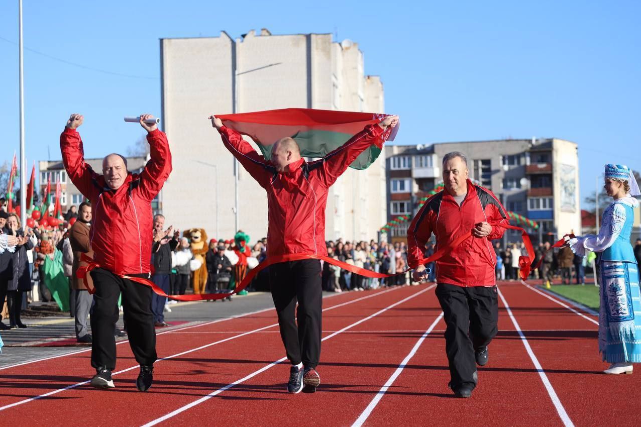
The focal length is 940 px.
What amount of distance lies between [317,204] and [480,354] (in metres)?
2.28

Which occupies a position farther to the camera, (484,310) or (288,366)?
(288,366)

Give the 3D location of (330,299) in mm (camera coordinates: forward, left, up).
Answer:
(29813, -325, -2703)

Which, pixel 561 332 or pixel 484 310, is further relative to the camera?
pixel 561 332

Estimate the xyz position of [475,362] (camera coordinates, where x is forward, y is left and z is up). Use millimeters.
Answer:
(8929, -1470, -1408)

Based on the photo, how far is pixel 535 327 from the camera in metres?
15.8

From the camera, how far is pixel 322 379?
9.21 meters

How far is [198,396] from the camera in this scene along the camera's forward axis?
26.5ft

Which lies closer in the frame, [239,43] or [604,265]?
[604,265]

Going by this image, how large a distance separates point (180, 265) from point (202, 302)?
4.67 meters

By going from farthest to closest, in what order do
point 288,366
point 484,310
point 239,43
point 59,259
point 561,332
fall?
point 239,43
point 59,259
point 561,332
point 288,366
point 484,310

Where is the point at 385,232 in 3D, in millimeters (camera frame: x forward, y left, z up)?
(74810, -5112, -1531)

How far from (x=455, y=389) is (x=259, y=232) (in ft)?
171

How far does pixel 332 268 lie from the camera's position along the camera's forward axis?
36.8 m

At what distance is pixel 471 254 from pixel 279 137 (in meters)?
2.43

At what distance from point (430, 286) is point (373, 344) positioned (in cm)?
2776

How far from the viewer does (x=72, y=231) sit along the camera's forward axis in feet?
41.1

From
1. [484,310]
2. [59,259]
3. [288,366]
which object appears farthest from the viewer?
[59,259]

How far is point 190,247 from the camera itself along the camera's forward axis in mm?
26471

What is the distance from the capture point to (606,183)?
31.4ft

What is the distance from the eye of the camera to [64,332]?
15.6m

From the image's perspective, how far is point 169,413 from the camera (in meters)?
7.20

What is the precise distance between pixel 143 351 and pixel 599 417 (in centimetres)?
382
